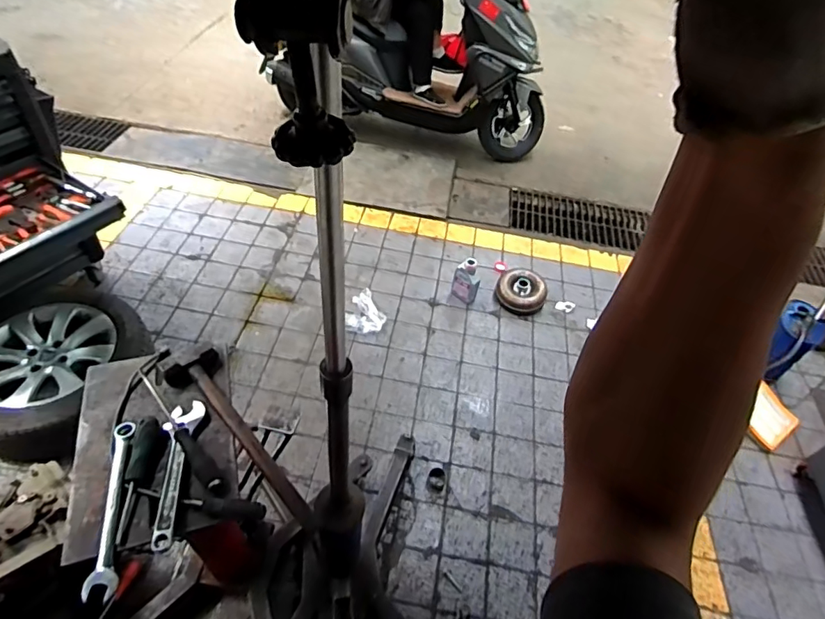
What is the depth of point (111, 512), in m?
0.755
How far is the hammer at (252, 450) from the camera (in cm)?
84.8
